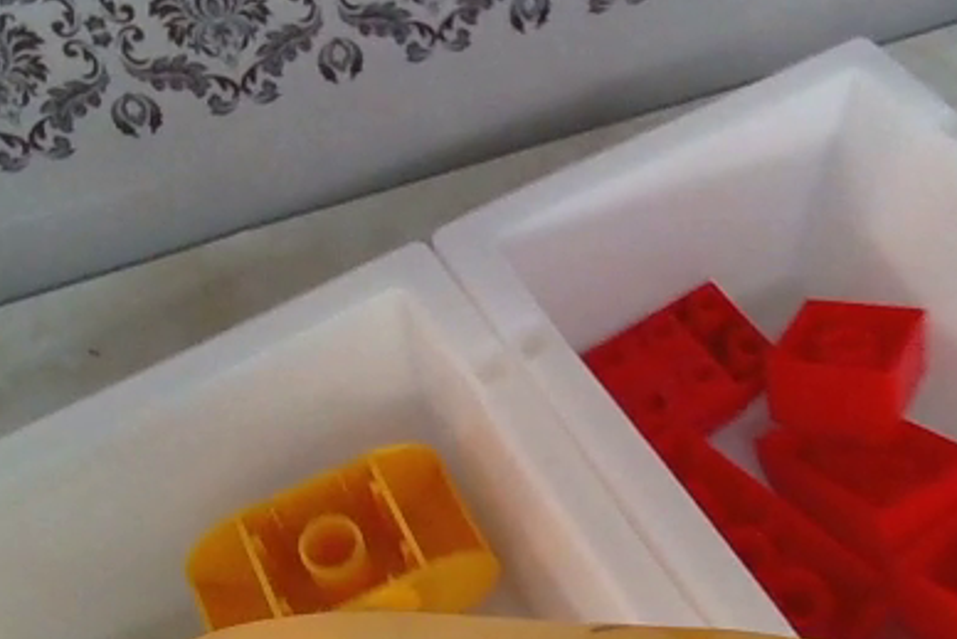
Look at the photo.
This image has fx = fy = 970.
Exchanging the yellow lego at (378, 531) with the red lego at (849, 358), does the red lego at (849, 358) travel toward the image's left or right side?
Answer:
left
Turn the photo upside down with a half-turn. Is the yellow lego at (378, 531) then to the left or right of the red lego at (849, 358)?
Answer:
right
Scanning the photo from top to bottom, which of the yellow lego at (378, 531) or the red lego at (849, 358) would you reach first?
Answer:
the red lego
